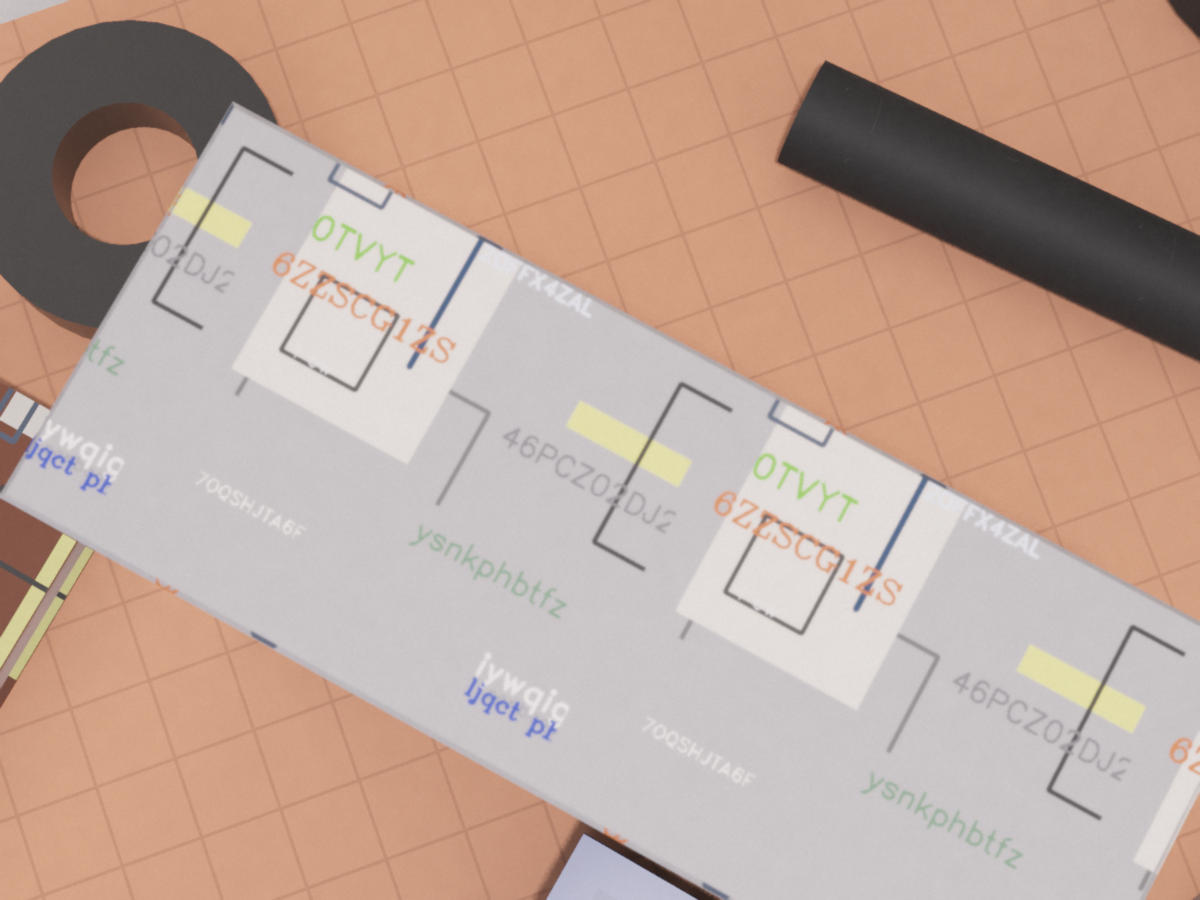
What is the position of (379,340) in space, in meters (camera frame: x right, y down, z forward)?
(-0.030, -0.015, 0.323)

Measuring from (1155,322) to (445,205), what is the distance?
0.16 metres

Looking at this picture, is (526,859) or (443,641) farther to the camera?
(526,859)

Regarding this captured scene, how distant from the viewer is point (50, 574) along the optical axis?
510mm

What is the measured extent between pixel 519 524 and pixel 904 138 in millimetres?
227

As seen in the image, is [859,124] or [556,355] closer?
[556,355]

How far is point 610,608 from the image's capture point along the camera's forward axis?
317 millimetres

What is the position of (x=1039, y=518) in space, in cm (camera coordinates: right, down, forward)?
(9.7, 1.5, 53.1)

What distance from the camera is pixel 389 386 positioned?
1.056 feet

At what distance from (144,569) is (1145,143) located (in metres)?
0.30

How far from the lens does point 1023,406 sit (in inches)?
21.05

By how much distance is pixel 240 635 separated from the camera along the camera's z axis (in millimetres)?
527

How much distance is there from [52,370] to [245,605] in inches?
9.22

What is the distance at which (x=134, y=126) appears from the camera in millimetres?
543

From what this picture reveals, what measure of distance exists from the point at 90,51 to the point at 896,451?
0.652 feet

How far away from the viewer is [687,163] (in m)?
0.54

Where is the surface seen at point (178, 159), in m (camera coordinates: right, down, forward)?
(-0.095, -0.066, 0.543)

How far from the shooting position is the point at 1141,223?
1.696 ft

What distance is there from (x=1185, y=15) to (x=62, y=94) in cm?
25.1

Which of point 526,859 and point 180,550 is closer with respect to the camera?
point 180,550

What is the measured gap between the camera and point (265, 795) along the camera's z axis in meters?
0.52
